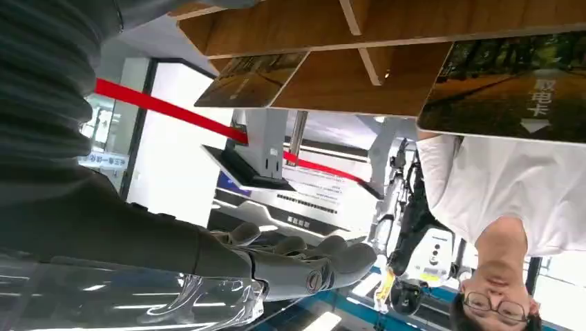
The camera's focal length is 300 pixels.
### farther from camera: point column 153, row 56 than point column 332, row 158? Return a boolean.
false

### farther from camera: point column 546, row 207 than point column 131, row 174? Return a boolean.
false

### Checking: how far is point column 200, row 158 from my camera right now?
Maybe 3.79 m.

### Depth of point column 148, row 64 from the viewer?
It's about 3.47 m away.

### Taking depth into account, what's the distance between point column 153, row 56 and point column 148, row 64?
Just about 0.13 m.

### Along the viewing direction, how far away is point column 175, row 185?
Approximately 3.51 m.

